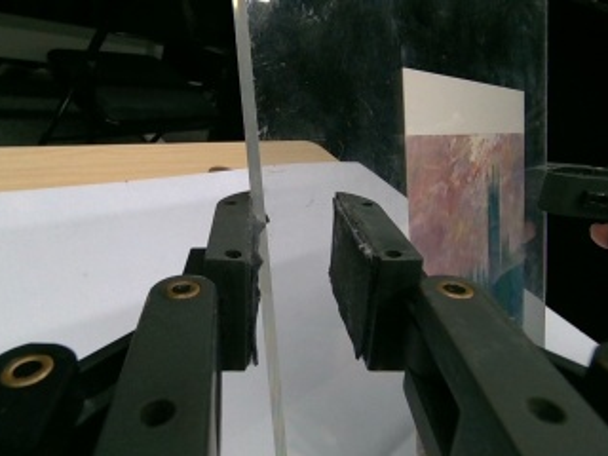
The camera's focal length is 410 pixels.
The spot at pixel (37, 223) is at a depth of 0.311 metres.
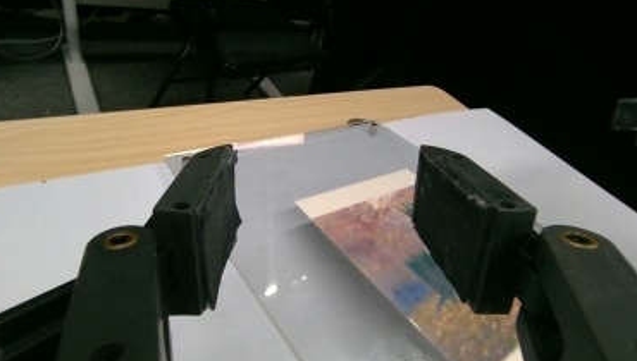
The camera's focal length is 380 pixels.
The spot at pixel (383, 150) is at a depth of 0.417 metres.
